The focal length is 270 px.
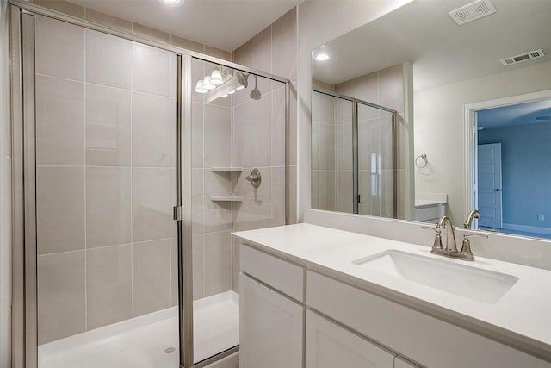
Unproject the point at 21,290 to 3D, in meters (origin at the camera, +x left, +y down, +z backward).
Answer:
(1.06, 0.44, -1.12)

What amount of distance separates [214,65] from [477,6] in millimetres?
1275

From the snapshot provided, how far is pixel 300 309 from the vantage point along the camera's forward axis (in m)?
1.00

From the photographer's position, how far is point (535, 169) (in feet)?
3.13

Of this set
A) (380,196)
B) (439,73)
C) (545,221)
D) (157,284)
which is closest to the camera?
(545,221)

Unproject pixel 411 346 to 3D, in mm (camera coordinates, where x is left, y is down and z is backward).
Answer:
(-348, 417, -683)

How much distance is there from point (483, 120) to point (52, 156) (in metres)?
2.09

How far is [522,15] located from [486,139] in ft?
1.46

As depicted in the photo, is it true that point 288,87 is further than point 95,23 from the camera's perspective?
Yes

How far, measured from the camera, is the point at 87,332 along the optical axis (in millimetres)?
1686

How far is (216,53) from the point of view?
241cm

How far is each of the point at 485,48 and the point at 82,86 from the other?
6.57 feet

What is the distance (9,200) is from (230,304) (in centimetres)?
135

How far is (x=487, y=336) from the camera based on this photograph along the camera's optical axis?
0.58 meters

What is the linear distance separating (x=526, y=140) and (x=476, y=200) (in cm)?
27

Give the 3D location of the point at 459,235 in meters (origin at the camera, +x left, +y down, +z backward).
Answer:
(-0.74, 0.21, -1.08)

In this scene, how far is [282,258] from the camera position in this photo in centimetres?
110

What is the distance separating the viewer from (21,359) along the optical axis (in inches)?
44.3

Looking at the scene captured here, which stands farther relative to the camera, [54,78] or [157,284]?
[157,284]

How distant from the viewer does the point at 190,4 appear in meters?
1.77

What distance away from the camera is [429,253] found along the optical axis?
3.47 feet

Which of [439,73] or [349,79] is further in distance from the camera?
[349,79]

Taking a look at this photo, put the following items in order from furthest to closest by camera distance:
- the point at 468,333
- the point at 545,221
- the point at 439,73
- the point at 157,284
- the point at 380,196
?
the point at 157,284
the point at 380,196
the point at 439,73
the point at 545,221
the point at 468,333
